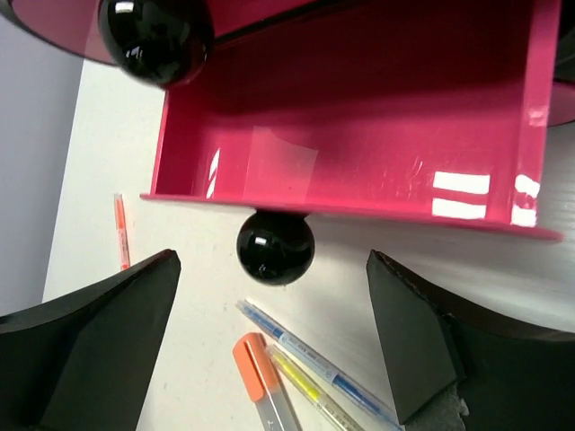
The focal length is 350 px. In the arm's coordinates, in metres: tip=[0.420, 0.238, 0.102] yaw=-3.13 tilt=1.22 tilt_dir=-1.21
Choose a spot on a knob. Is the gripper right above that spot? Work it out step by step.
Knob: at (274, 247)
Going straight down, the gripper lands at: (272, 259)
Offset right in the image ≈ 0.016 m
Offset up in the image ≈ 0.003 m
Image right, in the arm's axes = (cos(yaw), sin(yaw)) = (cos(-3.13), sin(-3.13)) = (-1.000, -0.012)
Image up, in the arm's axes = (-sin(yaw), cos(yaw)) = (0.012, -1.000)
Move = offset right × image right + offset up × image up = 0.016 × (-1.000, -0.012) + 0.003 × (0.012, -1.000) = (-0.016, -0.003) m
New position = tip + move = (0.420, 0.238) + (-0.016, -0.003) = (0.404, 0.235) m
Length of the move = √((-0.016)² + (-0.003)²) = 0.016 m
Lined up (within 0.02 m)? 0.016 < 0.02, so yes
